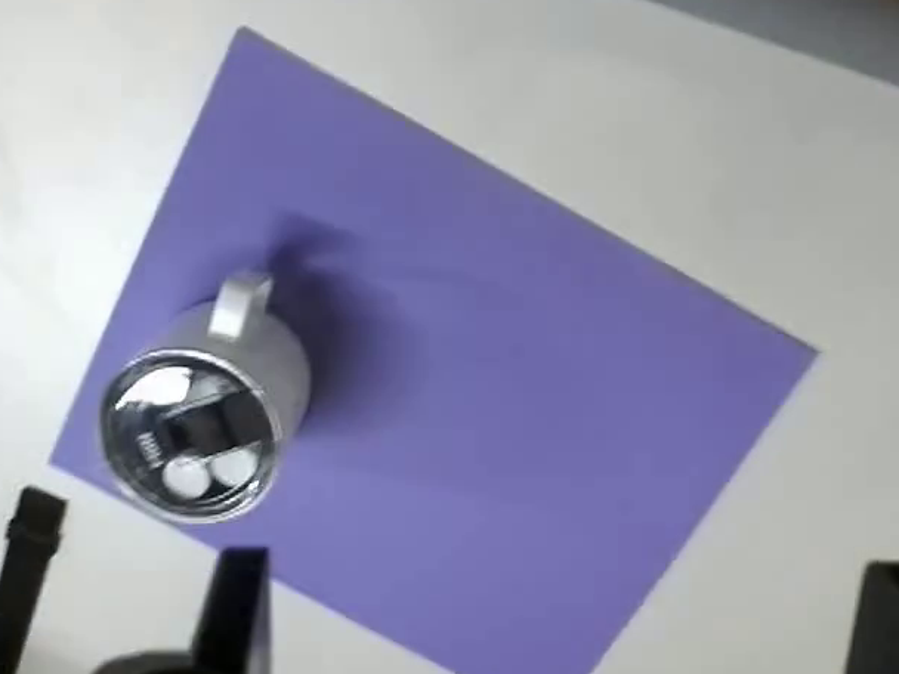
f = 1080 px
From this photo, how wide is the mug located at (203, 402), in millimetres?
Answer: Approx. 76 millimetres.
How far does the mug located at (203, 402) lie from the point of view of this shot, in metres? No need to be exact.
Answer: Approx. 0.49 metres.
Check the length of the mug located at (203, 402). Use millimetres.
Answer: Approx. 115 millimetres.
